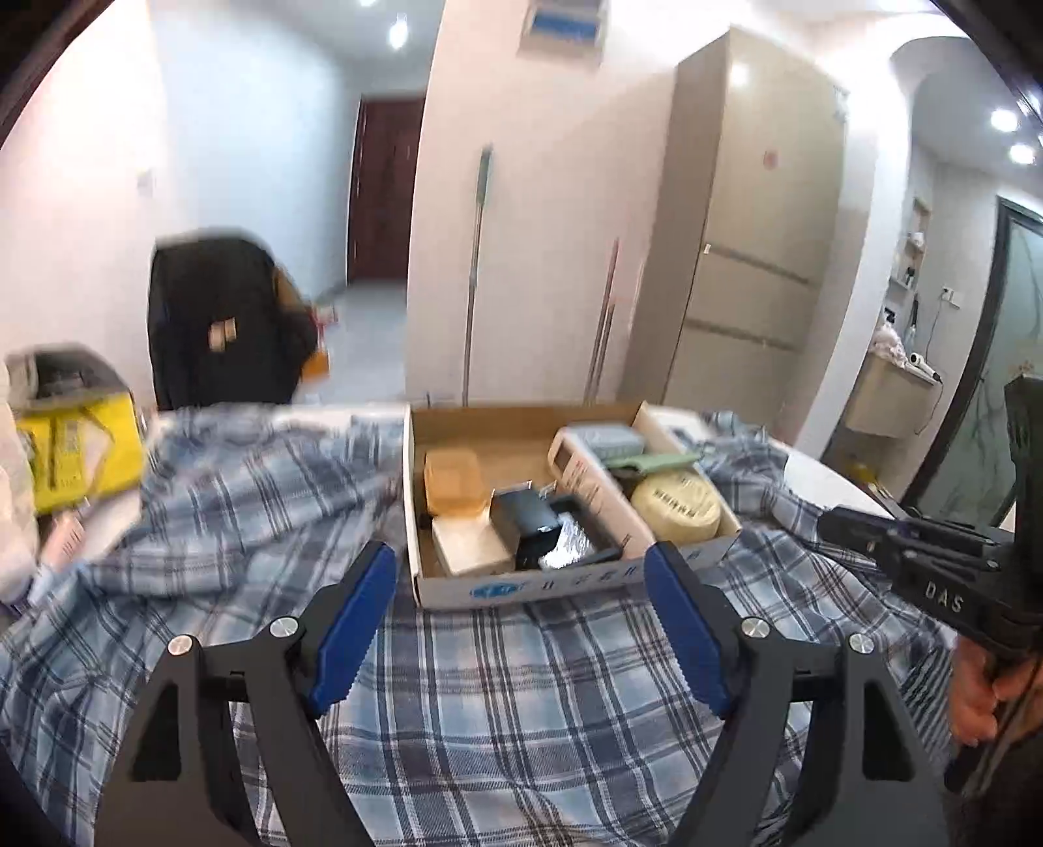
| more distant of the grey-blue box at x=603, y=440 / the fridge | the fridge |
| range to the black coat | 979 millimetres |
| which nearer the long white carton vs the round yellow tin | the round yellow tin |
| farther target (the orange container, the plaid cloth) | the orange container |
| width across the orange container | 44 millimetres |
